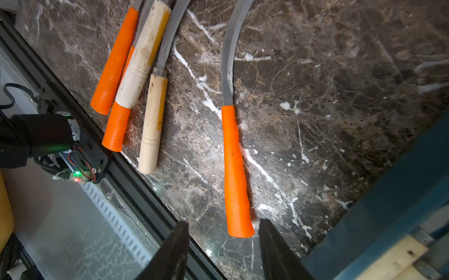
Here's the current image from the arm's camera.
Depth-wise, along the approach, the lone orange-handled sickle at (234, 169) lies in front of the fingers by 9 cm.
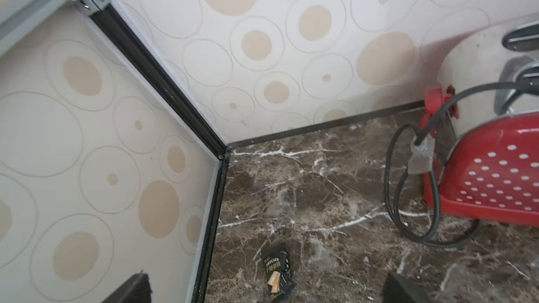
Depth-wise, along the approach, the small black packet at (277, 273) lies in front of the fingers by 21 cm.
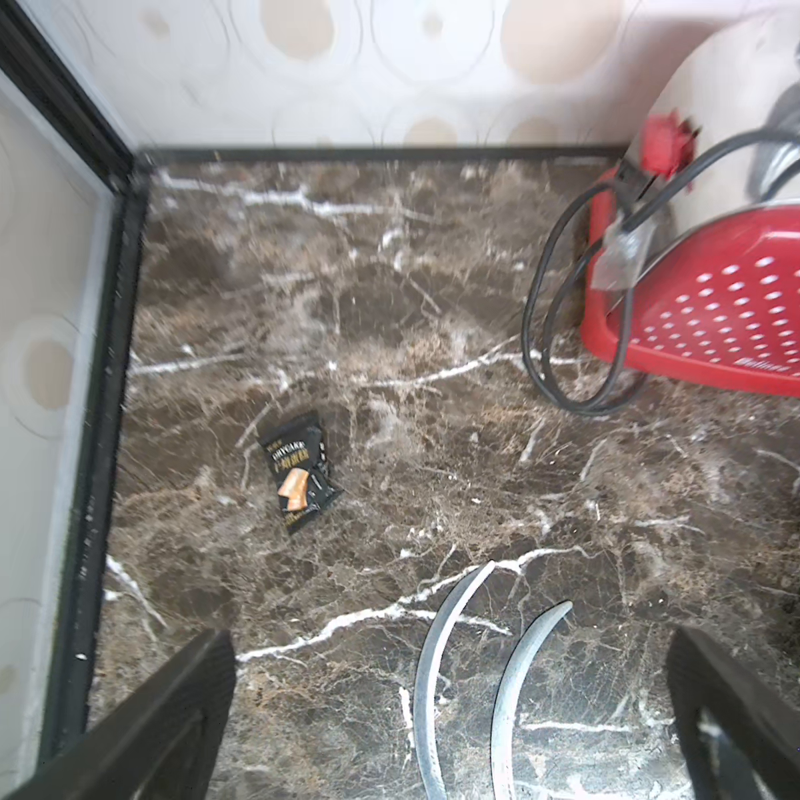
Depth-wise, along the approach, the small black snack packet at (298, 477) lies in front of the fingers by 23 cm.
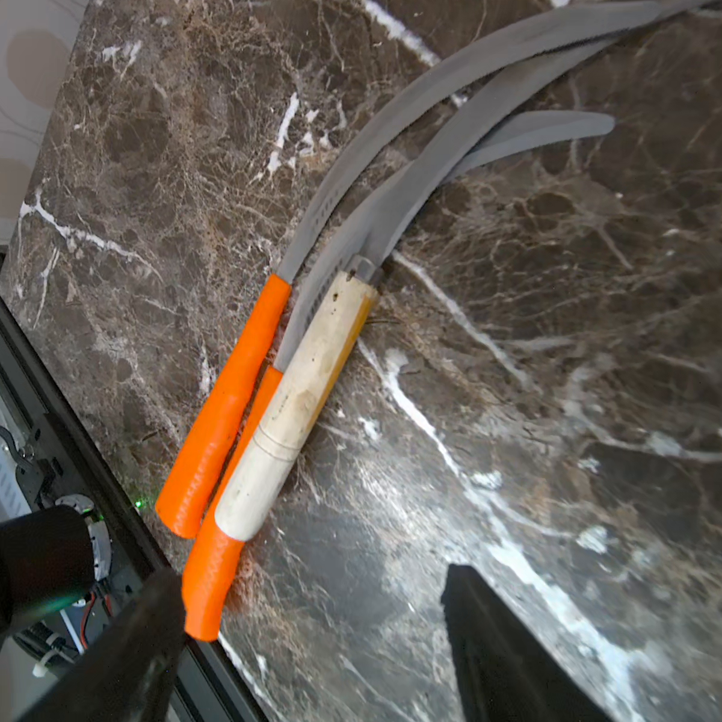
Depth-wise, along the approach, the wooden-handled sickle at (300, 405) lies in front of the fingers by 9 cm.
